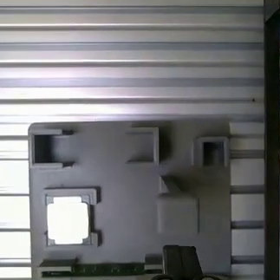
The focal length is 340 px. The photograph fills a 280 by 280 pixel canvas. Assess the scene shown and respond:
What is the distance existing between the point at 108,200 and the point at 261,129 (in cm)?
18.5

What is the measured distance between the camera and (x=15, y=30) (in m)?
0.384

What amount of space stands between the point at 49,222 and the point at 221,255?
0.621 feet

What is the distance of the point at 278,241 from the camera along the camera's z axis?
1.163 ft

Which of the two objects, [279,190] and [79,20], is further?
[79,20]

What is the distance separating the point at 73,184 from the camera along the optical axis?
37.1 centimetres

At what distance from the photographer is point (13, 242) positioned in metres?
0.380

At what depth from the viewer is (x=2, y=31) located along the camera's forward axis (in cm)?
38.4

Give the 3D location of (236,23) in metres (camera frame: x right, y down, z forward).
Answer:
(0.106, -0.129, 0.377)

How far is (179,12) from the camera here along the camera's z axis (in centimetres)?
37.9

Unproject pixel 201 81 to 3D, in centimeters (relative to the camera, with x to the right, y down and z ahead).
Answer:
(6.8, -6.5, 37.7)

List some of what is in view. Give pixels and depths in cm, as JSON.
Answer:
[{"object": "bright square", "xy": [67, 222], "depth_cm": 35.7}, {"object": "tray", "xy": [127, 200], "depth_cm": 37.0}]

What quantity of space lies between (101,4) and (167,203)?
251 mm

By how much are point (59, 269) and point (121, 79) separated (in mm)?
210

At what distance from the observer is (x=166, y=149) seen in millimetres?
371

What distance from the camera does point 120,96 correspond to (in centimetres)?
37.9
